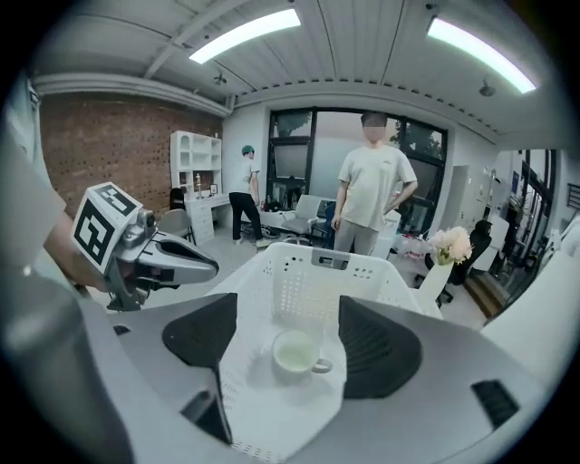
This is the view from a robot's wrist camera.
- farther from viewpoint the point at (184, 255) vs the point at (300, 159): The point at (300, 159)
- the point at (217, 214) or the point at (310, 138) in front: The point at (310, 138)
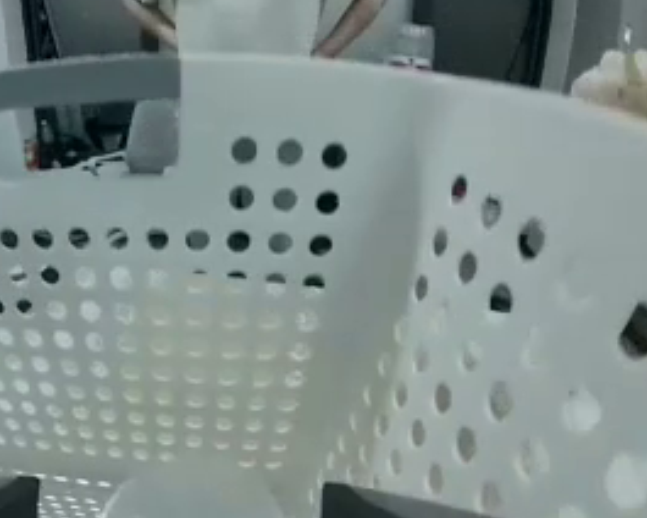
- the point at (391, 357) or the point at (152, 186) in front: The point at (152, 186)
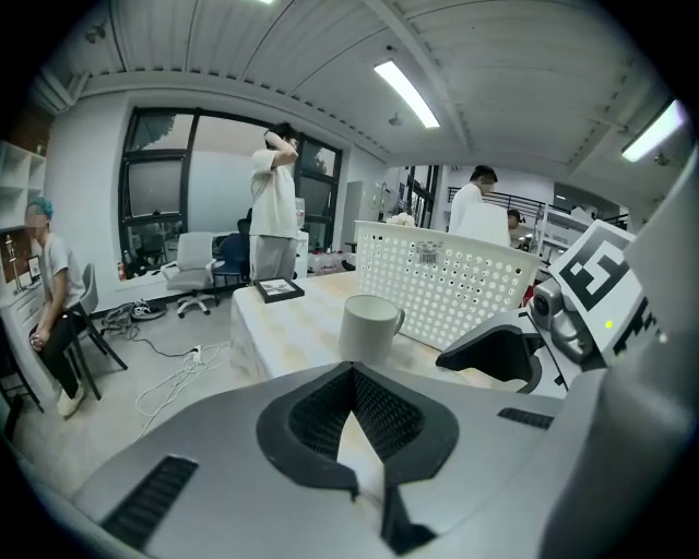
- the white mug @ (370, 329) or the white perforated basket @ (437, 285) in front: The white mug
